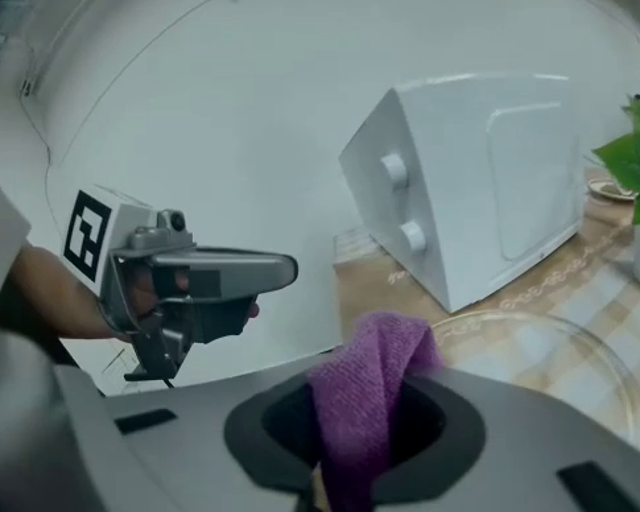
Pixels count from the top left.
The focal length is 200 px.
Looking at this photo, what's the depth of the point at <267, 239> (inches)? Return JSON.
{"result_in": 38}
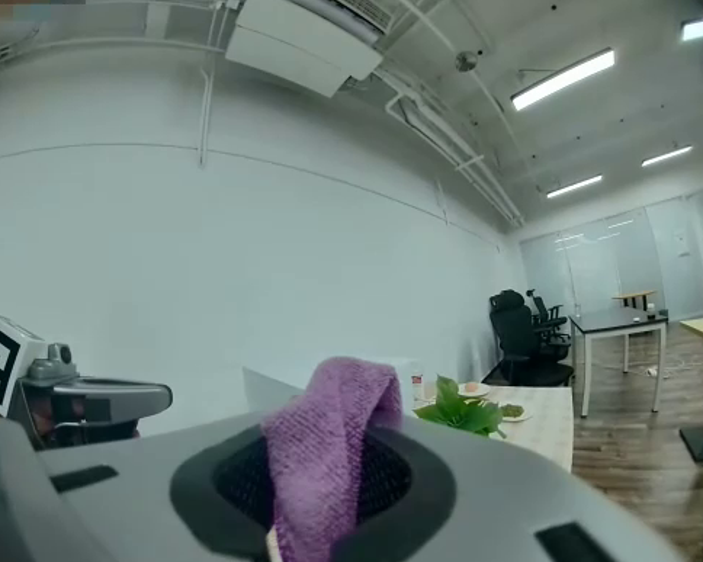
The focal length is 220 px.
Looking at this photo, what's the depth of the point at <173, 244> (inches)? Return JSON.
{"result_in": 32}
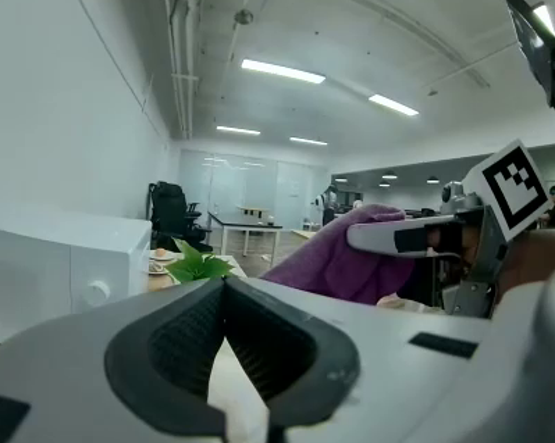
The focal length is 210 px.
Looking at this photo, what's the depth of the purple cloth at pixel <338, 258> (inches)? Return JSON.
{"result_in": 9}
